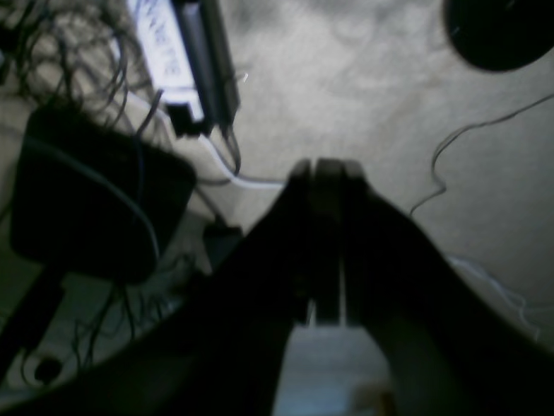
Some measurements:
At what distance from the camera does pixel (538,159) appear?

73.1 cm

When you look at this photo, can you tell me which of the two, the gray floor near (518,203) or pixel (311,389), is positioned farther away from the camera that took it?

pixel (311,389)

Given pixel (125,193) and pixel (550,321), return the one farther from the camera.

pixel (550,321)

